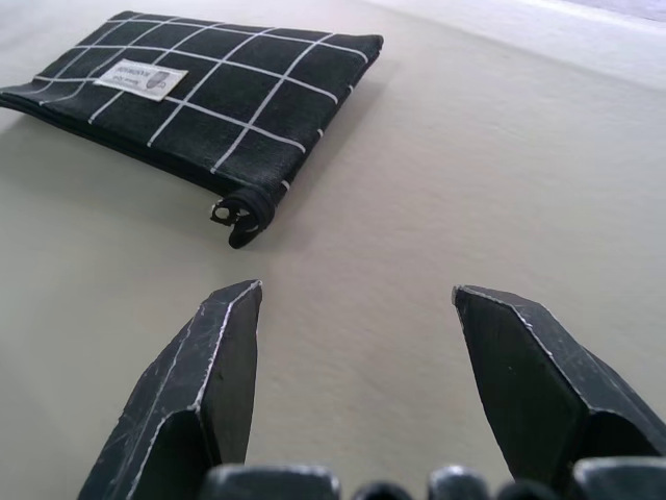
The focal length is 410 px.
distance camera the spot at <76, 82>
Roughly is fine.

0.25 m from the camera.

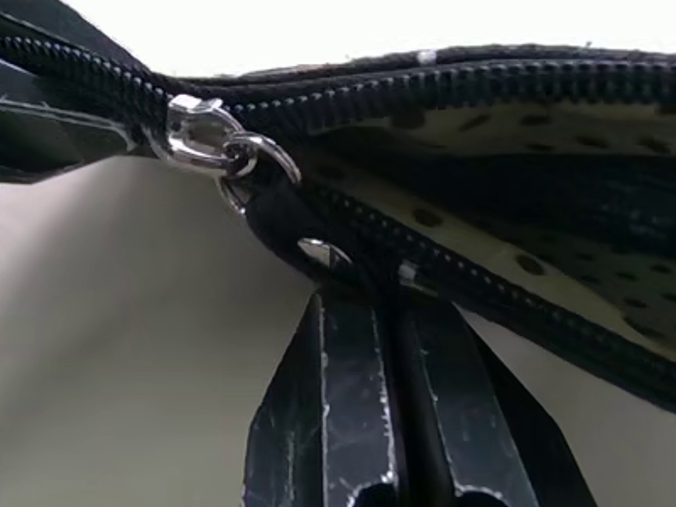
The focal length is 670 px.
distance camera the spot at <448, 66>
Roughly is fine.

0.07 m from the camera.

